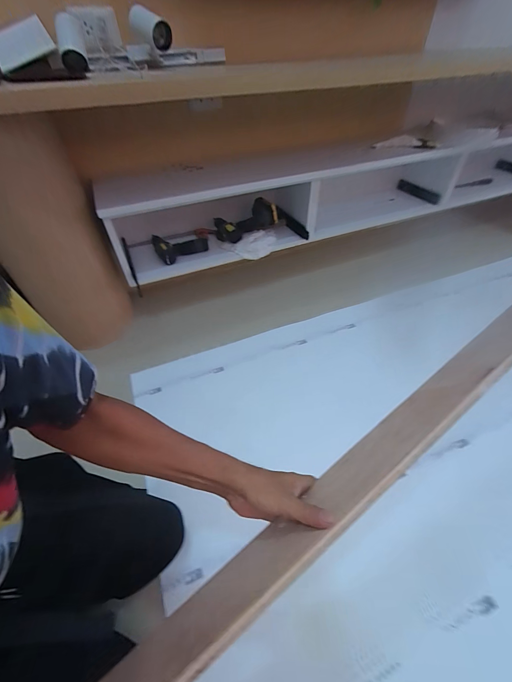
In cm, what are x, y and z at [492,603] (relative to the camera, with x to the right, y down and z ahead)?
(45.4, 50.5, 55.1)

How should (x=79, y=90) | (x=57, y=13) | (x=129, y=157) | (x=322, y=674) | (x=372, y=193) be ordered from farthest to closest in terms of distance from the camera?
(x=372, y=193), (x=129, y=157), (x=57, y=13), (x=79, y=90), (x=322, y=674)

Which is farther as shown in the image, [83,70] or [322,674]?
[83,70]

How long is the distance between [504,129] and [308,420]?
4.955ft

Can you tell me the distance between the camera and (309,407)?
1.00 meters

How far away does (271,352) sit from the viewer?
3.395 feet

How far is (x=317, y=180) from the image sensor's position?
1007 mm

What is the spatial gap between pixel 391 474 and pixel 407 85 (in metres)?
1.24

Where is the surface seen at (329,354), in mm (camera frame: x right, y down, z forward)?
(265, 50, 1045)

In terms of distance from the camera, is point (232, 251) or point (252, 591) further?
point (232, 251)

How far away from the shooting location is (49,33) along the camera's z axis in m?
0.69

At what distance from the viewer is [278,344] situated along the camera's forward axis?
1.04m

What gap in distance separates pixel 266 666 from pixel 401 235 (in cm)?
183.0

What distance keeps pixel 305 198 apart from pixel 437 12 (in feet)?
2.89

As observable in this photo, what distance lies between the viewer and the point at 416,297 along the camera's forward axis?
48.76 inches

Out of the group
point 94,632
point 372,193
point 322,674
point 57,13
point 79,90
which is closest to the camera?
point 94,632

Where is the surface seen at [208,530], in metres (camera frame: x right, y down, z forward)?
(-0.107, 0.428, 0.644)

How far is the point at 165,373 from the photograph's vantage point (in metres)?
0.96

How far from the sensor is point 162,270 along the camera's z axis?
1.01m

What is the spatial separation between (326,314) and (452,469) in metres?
0.64

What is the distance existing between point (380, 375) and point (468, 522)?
1.528 feet

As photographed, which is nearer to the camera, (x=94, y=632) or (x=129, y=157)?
(x=94, y=632)

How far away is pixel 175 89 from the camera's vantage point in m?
0.59
